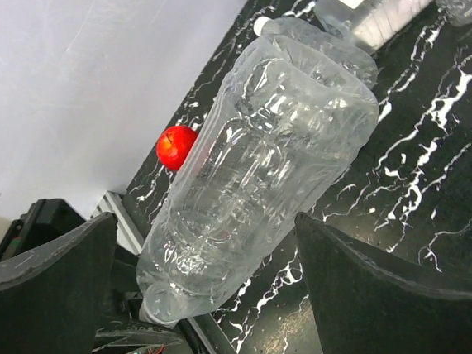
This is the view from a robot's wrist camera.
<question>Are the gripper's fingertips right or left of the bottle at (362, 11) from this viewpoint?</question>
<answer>left</answer>
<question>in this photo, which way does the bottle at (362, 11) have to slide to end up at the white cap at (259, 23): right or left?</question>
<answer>left</answer>
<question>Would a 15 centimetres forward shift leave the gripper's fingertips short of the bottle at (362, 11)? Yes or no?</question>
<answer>yes</answer>
